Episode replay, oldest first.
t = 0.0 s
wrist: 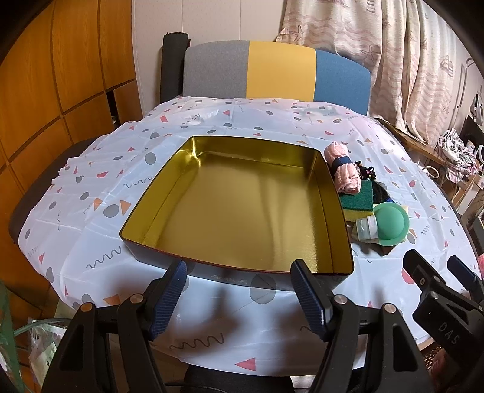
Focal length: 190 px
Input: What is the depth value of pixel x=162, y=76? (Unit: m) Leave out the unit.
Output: 0.907
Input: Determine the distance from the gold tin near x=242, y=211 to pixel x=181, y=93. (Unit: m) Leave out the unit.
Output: 1.067
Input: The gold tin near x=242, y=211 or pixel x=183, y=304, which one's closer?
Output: pixel x=183, y=304
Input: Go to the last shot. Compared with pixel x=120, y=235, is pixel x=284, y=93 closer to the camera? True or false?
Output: false
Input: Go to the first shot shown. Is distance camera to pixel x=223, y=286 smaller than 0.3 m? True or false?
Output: true
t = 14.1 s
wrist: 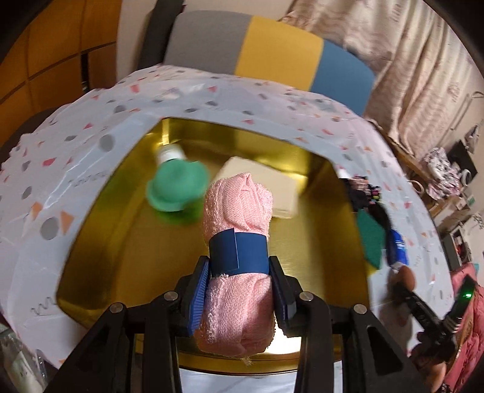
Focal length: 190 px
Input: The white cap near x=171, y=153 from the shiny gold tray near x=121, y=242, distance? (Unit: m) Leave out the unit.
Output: 0.120
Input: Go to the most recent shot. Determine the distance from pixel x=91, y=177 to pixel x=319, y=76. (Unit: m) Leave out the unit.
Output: 1.018
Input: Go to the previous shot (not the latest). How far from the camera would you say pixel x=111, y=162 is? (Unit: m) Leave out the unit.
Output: 0.407
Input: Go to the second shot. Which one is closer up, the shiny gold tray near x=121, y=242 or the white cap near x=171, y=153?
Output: shiny gold tray
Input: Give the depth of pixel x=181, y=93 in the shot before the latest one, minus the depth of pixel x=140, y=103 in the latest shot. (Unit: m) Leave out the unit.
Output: 0.623
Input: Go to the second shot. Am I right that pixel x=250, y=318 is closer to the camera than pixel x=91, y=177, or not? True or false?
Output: true
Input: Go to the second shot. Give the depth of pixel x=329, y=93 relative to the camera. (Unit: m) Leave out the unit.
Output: 0.748
